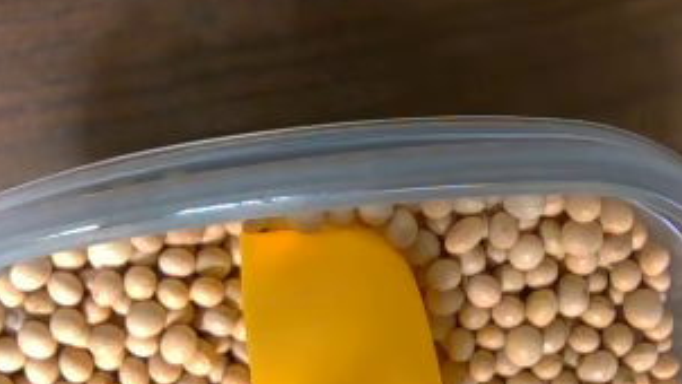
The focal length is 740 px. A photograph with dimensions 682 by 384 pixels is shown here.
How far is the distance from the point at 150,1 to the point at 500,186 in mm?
103

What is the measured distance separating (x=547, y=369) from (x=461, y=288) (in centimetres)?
2.4

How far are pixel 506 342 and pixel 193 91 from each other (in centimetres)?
9.6

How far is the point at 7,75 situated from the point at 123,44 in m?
0.029

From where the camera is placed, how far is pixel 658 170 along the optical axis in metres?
0.116

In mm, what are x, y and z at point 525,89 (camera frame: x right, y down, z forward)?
(46, -25, 181)

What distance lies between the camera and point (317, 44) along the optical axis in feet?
0.588

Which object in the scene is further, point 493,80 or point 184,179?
point 493,80

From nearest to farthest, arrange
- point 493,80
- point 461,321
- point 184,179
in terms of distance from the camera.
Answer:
point 184,179 < point 461,321 < point 493,80

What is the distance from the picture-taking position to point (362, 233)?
0.133 m

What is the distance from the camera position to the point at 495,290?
5.41 inches

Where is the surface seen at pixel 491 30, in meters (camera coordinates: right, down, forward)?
(0.036, -0.039, 0.178)

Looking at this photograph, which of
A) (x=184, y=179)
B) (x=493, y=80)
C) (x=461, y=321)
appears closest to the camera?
(x=184, y=179)

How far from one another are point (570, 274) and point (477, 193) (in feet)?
0.112

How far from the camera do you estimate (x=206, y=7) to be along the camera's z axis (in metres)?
0.178

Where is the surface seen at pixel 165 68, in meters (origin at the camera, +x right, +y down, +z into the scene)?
(-0.042, -0.029, 0.181)

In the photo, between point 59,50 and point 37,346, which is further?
point 59,50

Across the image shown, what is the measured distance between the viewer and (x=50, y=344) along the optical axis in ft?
0.445

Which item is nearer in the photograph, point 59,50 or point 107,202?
point 107,202

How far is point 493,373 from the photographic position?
0.143 metres

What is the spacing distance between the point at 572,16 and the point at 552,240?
67mm

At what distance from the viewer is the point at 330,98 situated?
0.597 feet

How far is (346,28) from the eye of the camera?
0.178 metres
